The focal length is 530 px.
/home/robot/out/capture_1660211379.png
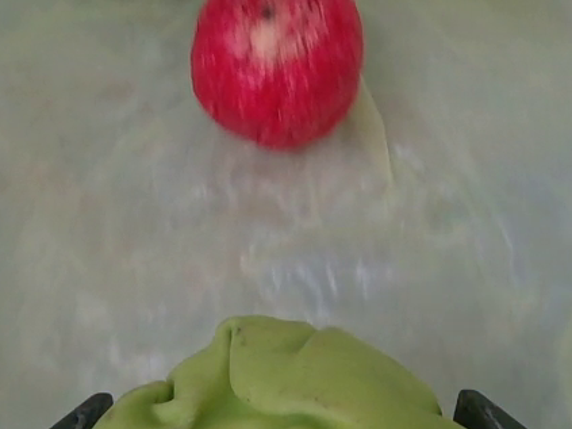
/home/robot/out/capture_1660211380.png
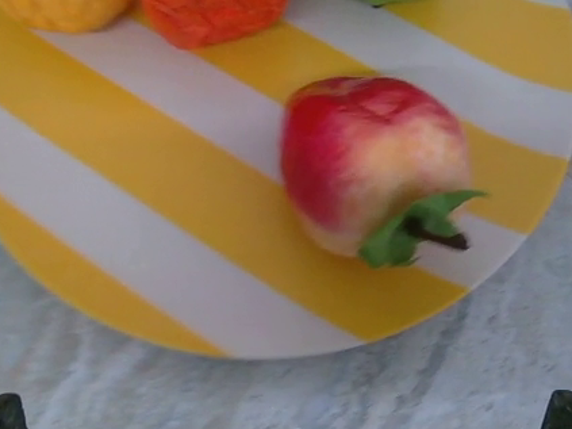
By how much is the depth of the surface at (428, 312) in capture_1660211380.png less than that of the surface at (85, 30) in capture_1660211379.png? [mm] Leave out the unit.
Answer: 70
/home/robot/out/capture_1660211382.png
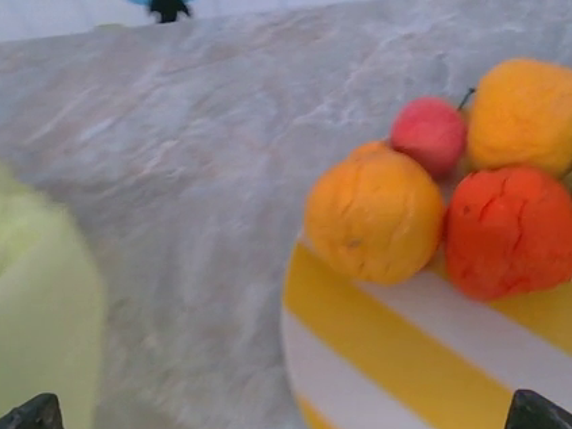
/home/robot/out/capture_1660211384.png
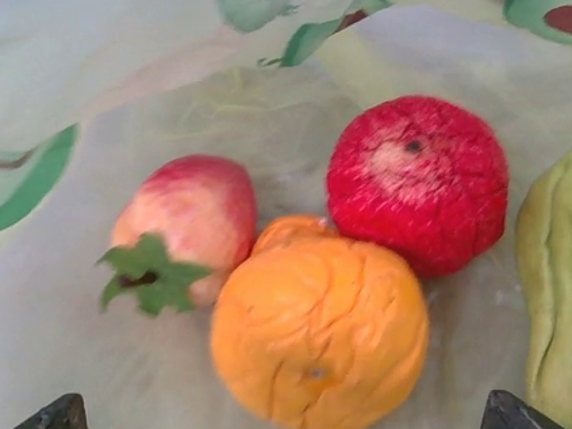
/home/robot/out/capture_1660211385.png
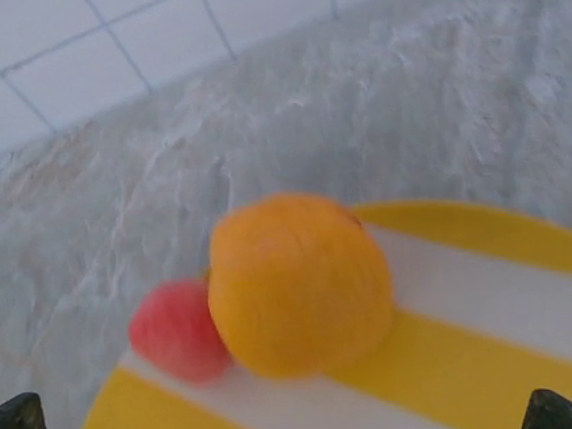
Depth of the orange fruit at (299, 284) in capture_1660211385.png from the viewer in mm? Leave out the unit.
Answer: 156
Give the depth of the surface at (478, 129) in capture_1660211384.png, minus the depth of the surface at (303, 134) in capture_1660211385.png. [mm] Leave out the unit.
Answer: -90
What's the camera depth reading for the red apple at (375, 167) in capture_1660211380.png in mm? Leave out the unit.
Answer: 152
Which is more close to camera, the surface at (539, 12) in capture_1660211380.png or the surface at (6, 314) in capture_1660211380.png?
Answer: surface at (6, 314) in capture_1660211380.png
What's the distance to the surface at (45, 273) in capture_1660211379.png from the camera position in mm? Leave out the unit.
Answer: 192
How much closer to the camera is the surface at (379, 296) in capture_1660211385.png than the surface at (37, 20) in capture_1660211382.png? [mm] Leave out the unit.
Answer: 340
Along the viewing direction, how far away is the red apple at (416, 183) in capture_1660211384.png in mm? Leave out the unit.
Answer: 168
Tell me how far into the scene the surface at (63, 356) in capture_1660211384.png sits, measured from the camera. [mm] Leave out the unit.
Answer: 218
